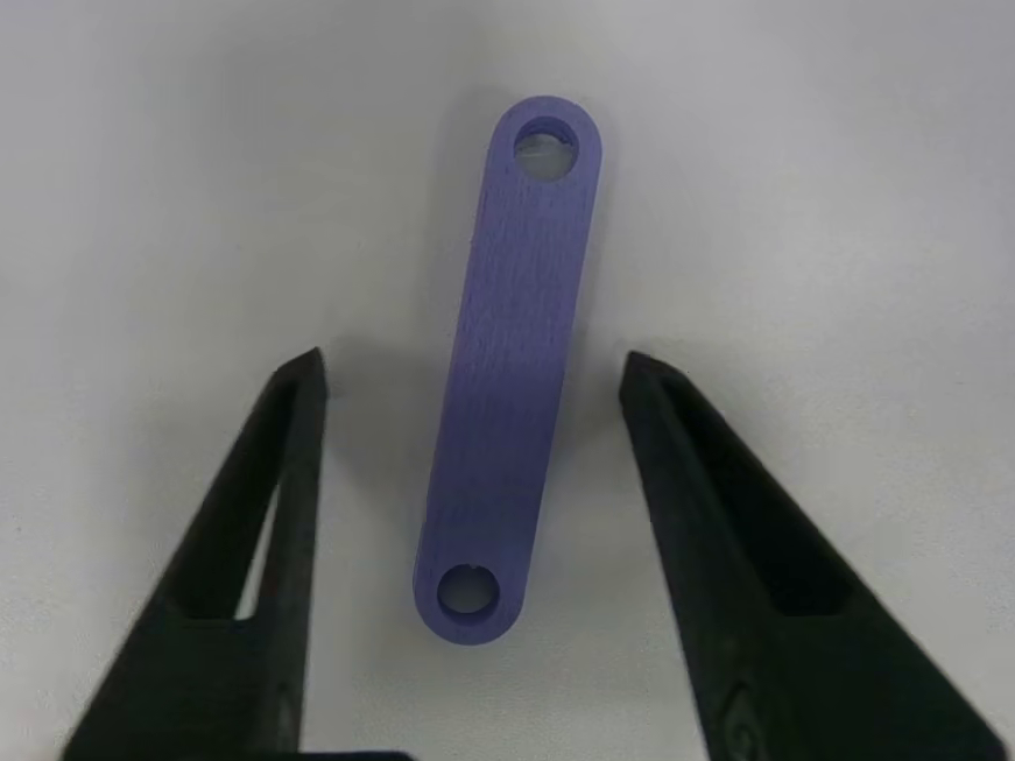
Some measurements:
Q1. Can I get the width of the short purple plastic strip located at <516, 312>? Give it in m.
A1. Roughly 0.018 metres.

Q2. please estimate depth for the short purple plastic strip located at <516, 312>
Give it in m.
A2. Roughly 0.119 metres.

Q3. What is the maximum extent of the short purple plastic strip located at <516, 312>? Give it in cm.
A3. Roughly 8.7 centimetres.

